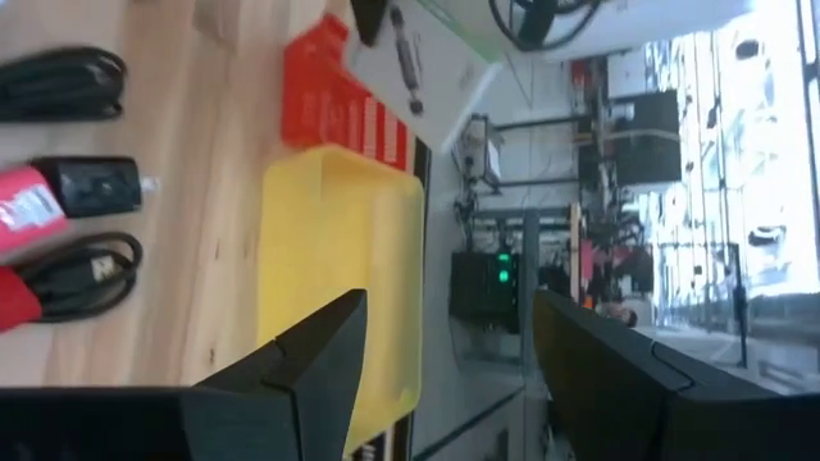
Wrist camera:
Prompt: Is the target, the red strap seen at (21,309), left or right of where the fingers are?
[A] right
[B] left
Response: B

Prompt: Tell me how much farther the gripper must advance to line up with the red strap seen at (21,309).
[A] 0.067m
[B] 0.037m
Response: A

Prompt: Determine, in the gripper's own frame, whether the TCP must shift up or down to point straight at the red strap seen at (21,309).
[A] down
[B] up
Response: A

